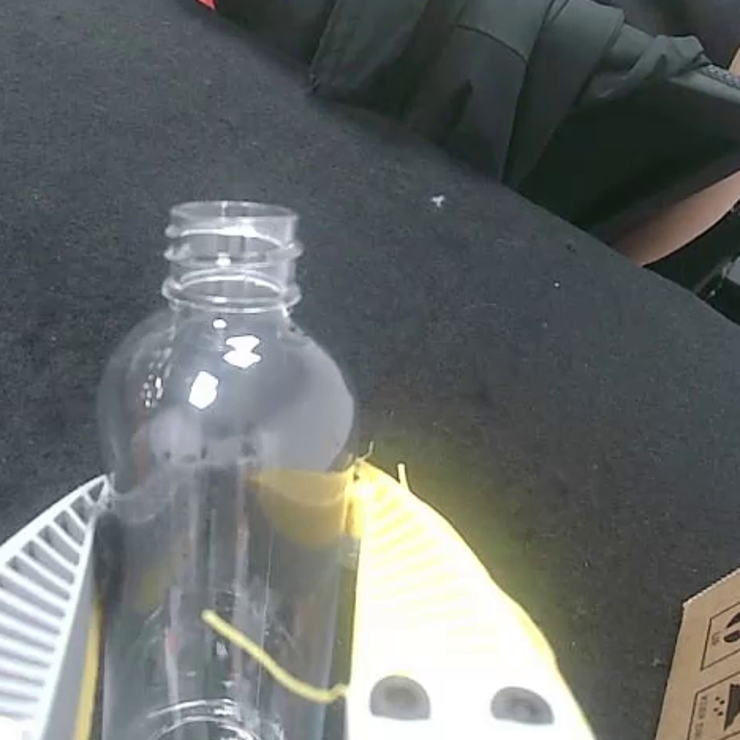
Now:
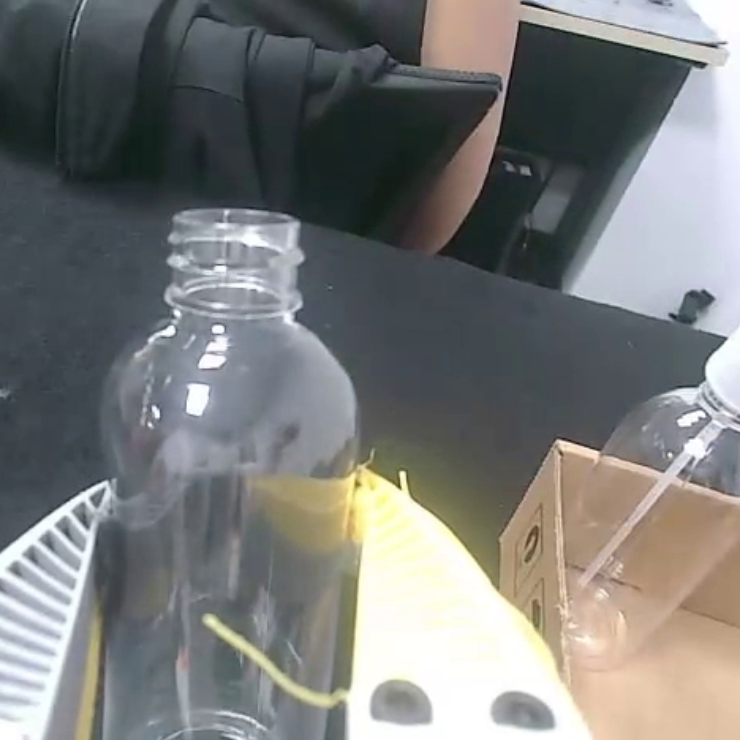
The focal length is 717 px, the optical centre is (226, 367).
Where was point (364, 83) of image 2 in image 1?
[666, 75]
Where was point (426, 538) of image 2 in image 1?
on the gripper
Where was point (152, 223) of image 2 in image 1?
[388, 163]
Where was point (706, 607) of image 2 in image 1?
out of view
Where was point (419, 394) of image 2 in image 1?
[632, 427]
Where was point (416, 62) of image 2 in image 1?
[727, 68]
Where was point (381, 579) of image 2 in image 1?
on the gripper
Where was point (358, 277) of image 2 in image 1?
[591, 282]
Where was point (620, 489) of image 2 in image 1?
out of view
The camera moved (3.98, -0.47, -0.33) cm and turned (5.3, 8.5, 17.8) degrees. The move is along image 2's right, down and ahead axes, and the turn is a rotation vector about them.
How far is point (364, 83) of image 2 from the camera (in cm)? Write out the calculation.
In image 1: (666, 75)
Lens distortion: small
Corrected for the turn = (666, 75) rotated by (-5.3, -8.5, -17.8) degrees = (433, 73)
Parallax in x = 433 - 364 = 69 px
Pixels from centre = 433 - 226 = 207 px
Depth = (focal length × move right - pixels from centre × move ahead) / parallax = (717 × 3.98 - 207 × (-0.33)) / 69 = (2853.66 - (-68.31)) / 69 = 2921.97 / 69 = 42.3 cm
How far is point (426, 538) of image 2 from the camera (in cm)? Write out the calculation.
In image 1: it moves with the camera, so can't triangulate
Estimated depth ≈ 10.5 cm
